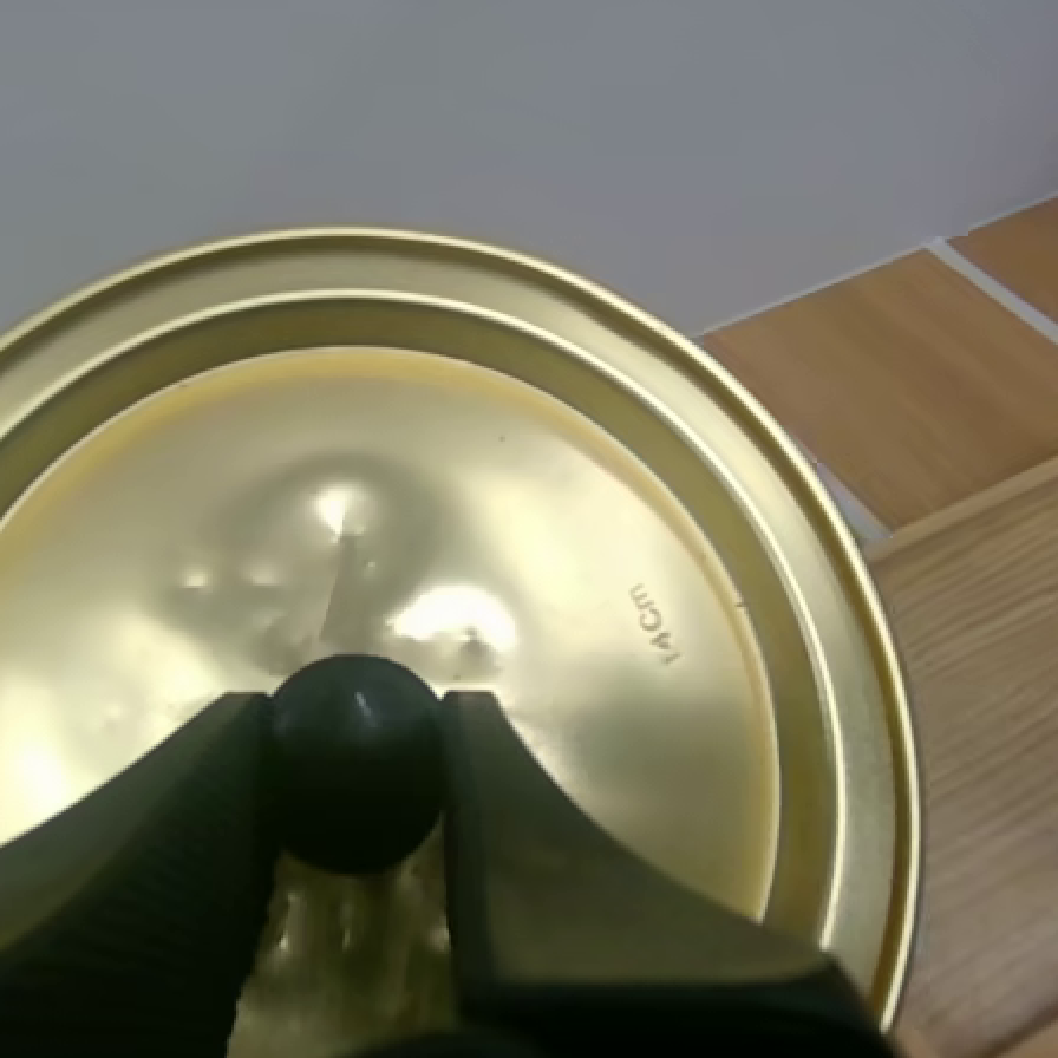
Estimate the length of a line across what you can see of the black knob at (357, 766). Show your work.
Physical size ≈ 2.8 cm
Edges: (357, 655), (357, 872)
Apparent size = 872 − 655 = 217 px
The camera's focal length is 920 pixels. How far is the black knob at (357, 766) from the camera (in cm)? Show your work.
Distance = focal length × physical size ÷ apparent size = 920 × 2.8 ÷ 217 = 11.9 cm
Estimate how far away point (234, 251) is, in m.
0.149
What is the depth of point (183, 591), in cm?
14.0
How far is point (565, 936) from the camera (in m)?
0.058
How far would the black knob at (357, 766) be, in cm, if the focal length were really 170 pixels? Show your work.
Distance = focal length × physical size ÷ apparent size = 170 × 2.8 ÷ 217 = 2.2 cm
